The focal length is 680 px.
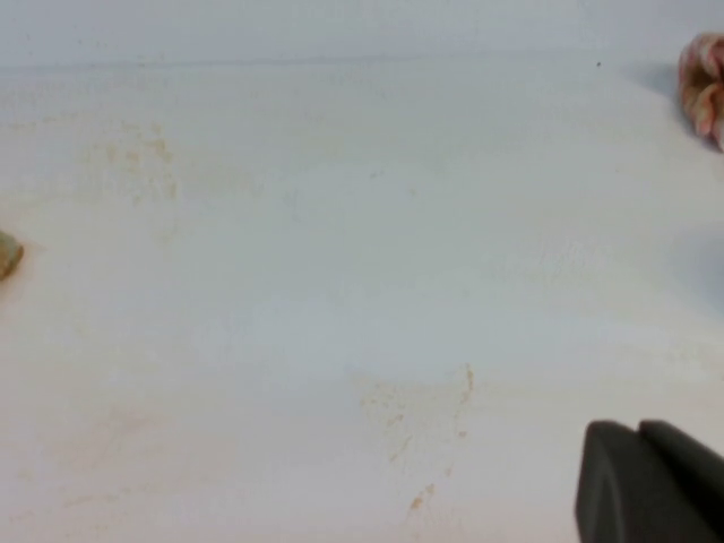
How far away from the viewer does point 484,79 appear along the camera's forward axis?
0.428 m

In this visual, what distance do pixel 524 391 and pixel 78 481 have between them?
0.532ft

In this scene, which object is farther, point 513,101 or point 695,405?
point 513,101

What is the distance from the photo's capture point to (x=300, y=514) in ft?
0.739

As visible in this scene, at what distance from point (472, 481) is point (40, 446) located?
0.495 ft

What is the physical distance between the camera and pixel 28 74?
42.4 centimetres

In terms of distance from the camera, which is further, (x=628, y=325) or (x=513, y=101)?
(x=513, y=101)

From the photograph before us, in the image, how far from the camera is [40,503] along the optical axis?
22.6 centimetres

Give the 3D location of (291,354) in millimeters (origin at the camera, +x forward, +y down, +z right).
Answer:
(272, 30, -25)

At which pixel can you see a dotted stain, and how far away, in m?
(419, 420), 0.251 m

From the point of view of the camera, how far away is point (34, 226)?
32.3cm

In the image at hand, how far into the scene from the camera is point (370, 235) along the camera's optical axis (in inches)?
12.74

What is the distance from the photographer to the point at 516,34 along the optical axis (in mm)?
447

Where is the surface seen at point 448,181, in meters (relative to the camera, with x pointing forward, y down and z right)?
(0.354, -0.051, 0.050)

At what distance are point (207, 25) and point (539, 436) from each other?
1.041 ft

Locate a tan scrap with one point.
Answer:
(7, 255)

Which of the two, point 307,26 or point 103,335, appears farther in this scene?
point 307,26

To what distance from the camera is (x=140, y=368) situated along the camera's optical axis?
0.266m

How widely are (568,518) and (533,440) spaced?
3.0 centimetres
